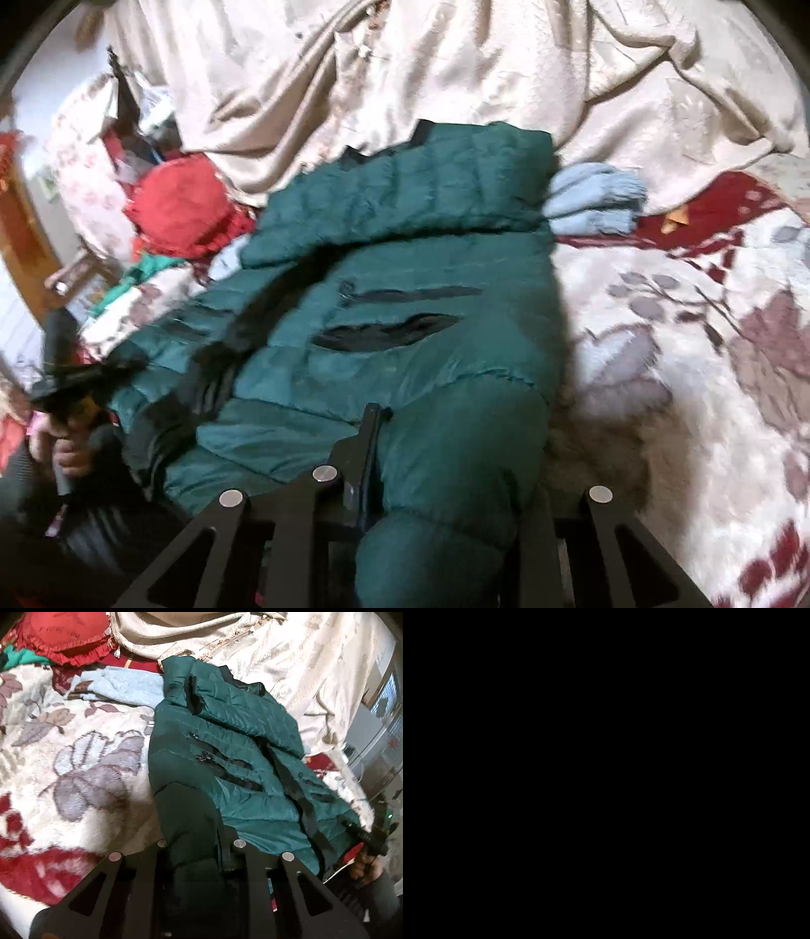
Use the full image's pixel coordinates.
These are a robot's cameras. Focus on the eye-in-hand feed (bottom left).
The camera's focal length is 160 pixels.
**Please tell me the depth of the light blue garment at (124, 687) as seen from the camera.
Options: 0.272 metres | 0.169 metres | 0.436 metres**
0.272 metres

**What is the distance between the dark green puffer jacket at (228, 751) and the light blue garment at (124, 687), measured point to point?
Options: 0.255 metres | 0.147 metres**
0.255 metres

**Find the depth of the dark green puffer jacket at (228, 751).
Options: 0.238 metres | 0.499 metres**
0.238 metres

